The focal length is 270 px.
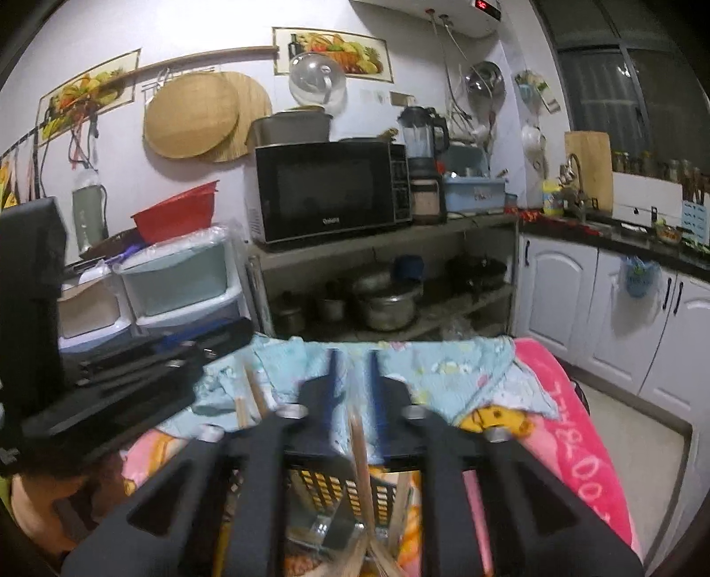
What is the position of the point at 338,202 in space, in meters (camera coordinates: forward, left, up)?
(0.717, 0.037, 0.241)

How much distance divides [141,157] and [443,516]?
1166mm

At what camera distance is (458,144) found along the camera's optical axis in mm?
1064

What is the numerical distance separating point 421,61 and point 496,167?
76.6cm

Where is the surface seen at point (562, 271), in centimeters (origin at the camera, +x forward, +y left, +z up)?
(96.3, -95.0, 8.8)

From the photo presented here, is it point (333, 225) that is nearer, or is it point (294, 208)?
point (294, 208)

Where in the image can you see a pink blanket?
(581, 444)

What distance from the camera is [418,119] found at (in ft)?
2.656

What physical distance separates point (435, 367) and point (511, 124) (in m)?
1.502

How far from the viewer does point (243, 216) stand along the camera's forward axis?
944 millimetres

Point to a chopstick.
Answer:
(362, 471)

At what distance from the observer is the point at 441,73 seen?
3.654 feet

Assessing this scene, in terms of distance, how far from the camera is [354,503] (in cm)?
21.2

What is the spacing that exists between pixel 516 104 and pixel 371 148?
3.829 feet

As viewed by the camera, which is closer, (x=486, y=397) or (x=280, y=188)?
(x=486, y=397)

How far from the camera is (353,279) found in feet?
3.186

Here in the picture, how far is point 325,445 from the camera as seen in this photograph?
7.0cm

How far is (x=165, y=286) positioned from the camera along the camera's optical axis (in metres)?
0.601

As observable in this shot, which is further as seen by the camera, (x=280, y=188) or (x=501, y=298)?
(x=501, y=298)
